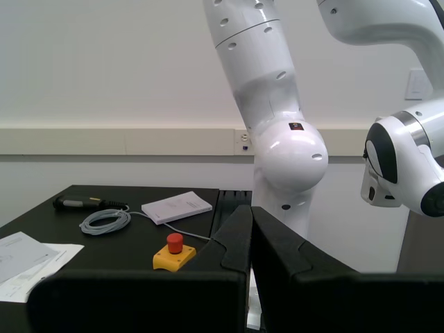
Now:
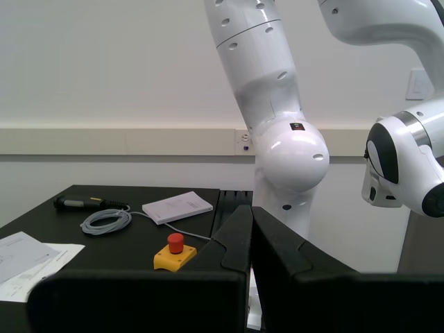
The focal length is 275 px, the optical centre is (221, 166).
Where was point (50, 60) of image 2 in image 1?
[19, 26]
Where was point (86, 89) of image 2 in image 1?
[63, 56]
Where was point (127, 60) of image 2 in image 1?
[102, 20]
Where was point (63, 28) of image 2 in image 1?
out of view
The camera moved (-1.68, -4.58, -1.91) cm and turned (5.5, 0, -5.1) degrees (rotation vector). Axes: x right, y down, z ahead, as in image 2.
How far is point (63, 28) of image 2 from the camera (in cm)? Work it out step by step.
Same point in image 1: out of view, so can't triangulate
Estimated depth ≈ 80.9 cm
